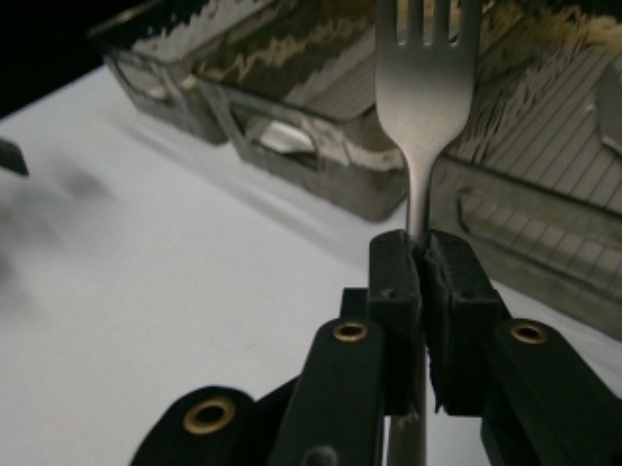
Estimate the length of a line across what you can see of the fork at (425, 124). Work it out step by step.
True size: about 1.7 cm
Edges: (381, 124), (465, 124)
Size in the image = 465 - 381 = 84 px
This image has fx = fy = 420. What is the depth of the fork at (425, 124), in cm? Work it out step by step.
Distance = focal length * true size / size in the image = 420 * 1.7 / 84 = 8.5 cm
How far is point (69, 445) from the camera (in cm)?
21.1
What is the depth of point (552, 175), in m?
0.260
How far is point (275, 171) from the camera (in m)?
0.307
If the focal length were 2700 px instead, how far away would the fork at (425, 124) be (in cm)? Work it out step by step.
Distance = focal length * true size / size in the image = 2700 * 1.7 / 84 = 54.6 cm
